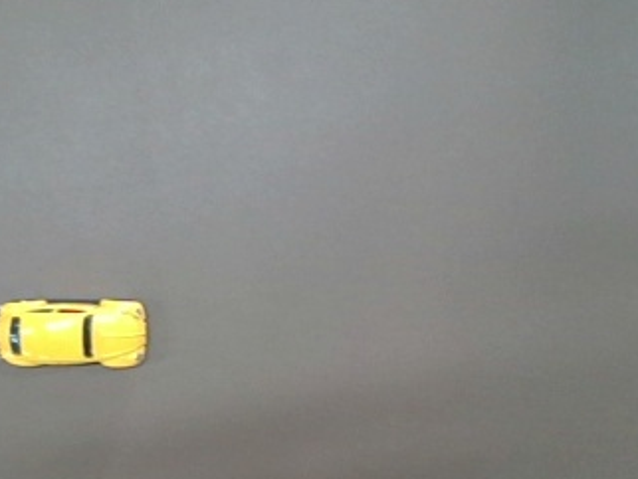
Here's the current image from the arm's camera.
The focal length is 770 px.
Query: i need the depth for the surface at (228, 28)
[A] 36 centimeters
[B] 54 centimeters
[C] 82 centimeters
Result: [B]
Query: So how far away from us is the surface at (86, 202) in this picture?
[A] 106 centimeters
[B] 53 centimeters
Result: [B]
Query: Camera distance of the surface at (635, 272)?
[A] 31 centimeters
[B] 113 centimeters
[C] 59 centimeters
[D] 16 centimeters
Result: [C]
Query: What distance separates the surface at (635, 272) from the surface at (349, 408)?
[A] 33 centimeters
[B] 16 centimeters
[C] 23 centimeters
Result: [C]
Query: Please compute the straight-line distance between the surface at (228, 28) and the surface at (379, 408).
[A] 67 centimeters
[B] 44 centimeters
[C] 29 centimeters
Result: [C]
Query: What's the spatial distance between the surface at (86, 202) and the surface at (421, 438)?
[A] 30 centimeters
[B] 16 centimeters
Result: [A]
